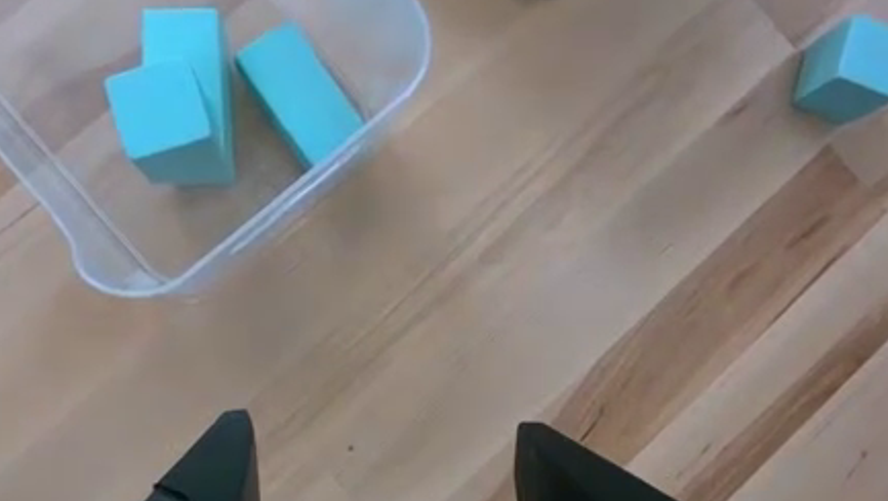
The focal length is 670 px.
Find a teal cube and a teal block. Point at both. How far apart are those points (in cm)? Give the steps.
Teal cube: pixel (154, 95), depth ≈ 22.8 cm
Teal block: pixel (856, 60), depth ≈ 28.6 cm
Difference across the image ≈ 28.7 cm
Depth difference = 28.6 - 22.8 = 5.8 cm
Total distance = √(difference across the image² + depth difference²) = √(28.7² + 5.8²) = 29.3 cm
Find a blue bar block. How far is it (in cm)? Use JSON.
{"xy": [181, 29], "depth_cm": 25.5}
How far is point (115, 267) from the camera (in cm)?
28.2
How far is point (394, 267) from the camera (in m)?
0.293
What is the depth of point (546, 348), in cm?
29.8
